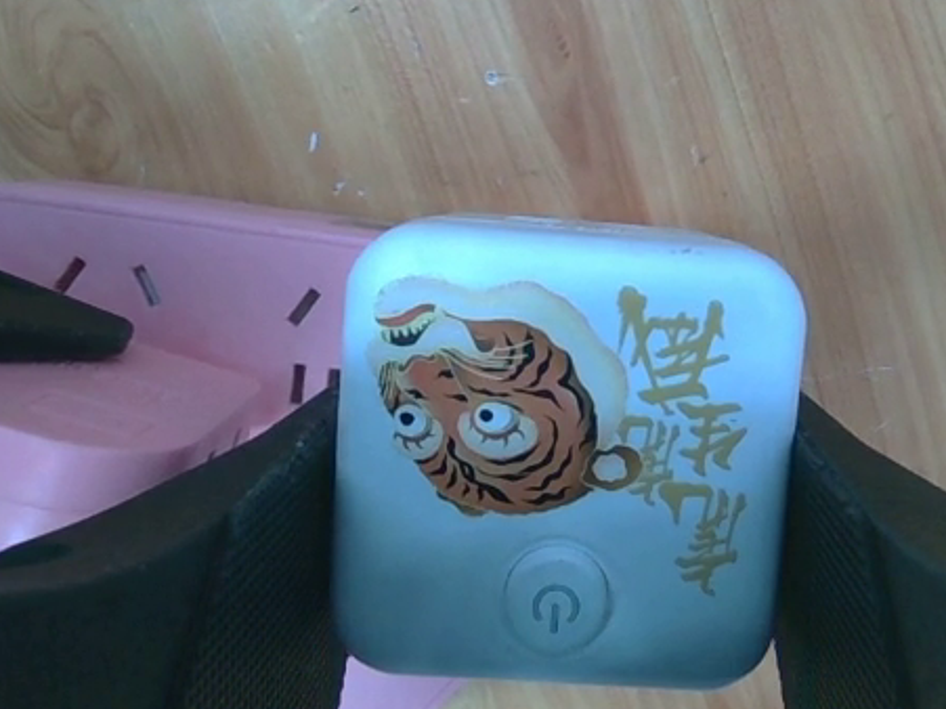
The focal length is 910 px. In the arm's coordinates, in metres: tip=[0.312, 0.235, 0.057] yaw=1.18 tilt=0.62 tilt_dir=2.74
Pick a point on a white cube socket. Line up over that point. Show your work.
White cube socket: at (567, 399)
Going straight down, the gripper lands at: (570, 388)
Offset right in the picture ≈ 0.001 m
Offset up in the picture ≈ 0.014 m
Picture right, in the arm's axes = (cos(yaw), sin(yaw)) = (cos(1.18), sin(1.18)) = (0.381, 0.925)
Picture up, in the arm's axes = (-sin(yaw), cos(yaw)) = (-0.925, 0.381)
Move = offset right × picture right + offset up × picture up = 0.001 × (0.381, 0.925) + 0.014 × (-0.925, 0.381) = (-0.013, 0.006) m
Goal = tip + move = (0.312, 0.235) + (-0.013, 0.006) = (0.299, 0.241) m
Distance to move = √((-0.013)² + 0.006²) = 0.014 m
Already lined up (within 0.02 m)? 0.014 < 0.02, so yes
